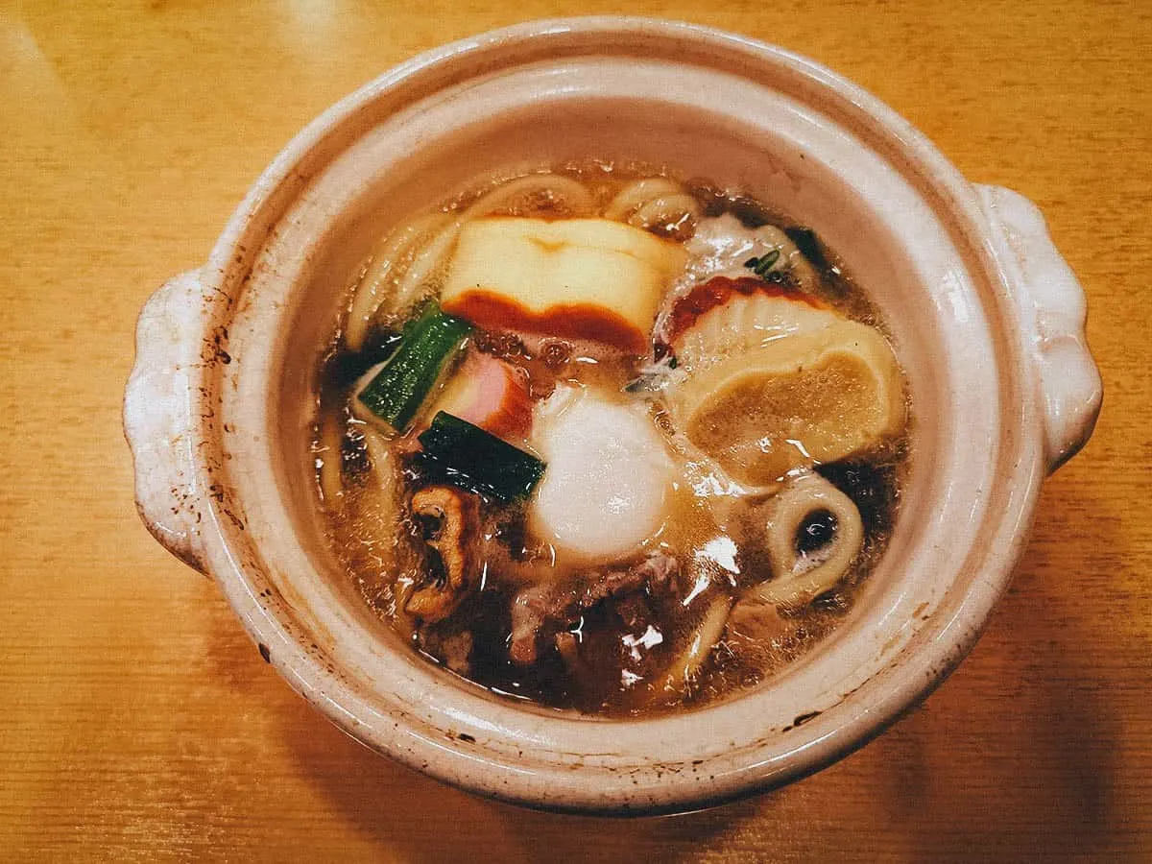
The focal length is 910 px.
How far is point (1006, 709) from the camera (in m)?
0.208
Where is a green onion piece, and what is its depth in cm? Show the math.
Location: (476, 460)
Opposite edges: (420, 438), (536, 483)
Size in the image = sqrt((536 - 420)^2 + (483 - 438)^2) = 124 px
Actual size: about 2.8 cm
Depth = focal length * actual size / size in the image = 910 * 2.8 / 124 = 20.5 cm
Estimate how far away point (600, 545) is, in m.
0.206
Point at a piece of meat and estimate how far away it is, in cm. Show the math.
Location: (580, 598)
Opposite edges: (513, 630), (676, 561)
Size in the image = sqrt((676 - 513)^2 + (630 - 561)^2) = 177 px
Actual size: about 3.8 cm
Depth = focal length * actual size / size in the image = 910 * 3.8 / 177 = 19.5 cm
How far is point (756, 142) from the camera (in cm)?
22.1
